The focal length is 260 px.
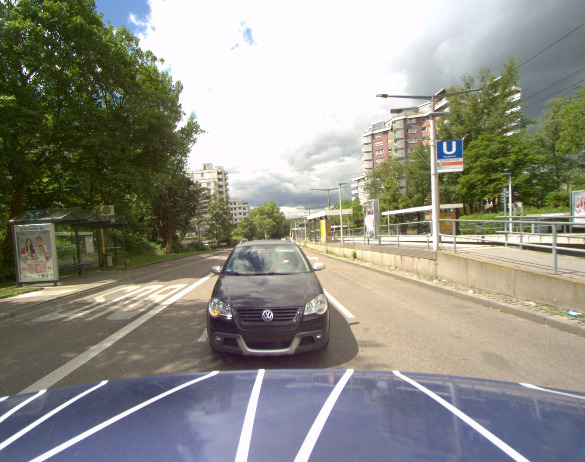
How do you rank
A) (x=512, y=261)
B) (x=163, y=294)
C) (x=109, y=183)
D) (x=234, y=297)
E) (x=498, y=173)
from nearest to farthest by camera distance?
(x=234, y=297) → (x=512, y=261) → (x=163, y=294) → (x=109, y=183) → (x=498, y=173)

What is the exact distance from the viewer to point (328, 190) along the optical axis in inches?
1842

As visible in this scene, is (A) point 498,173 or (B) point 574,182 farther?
(B) point 574,182

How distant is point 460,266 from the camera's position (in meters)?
7.07

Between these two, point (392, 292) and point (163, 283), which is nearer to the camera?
point (392, 292)

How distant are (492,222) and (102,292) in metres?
38.1

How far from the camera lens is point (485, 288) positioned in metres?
6.36

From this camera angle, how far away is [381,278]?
10.1m

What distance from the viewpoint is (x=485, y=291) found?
6.37 metres

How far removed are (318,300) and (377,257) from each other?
30.7 feet

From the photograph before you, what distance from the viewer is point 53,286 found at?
8057 mm

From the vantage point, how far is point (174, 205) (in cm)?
2803

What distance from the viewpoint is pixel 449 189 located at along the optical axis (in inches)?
1818

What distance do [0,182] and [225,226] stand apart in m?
35.5

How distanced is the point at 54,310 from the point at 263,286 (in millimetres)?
6219

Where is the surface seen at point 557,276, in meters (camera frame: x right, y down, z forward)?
(4.41, 0.79, 5.00)

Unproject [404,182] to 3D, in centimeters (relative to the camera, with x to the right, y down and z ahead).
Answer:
(3092, -1383, 7975)

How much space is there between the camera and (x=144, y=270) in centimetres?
1297

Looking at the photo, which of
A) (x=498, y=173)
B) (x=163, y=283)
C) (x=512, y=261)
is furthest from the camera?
(x=498, y=173)

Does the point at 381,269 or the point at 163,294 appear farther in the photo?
the point at 381,269

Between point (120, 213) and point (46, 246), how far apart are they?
12233 mm

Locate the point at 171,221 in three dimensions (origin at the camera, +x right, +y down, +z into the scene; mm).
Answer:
(-12900, -982, 26218)

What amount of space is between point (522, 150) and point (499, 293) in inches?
1685
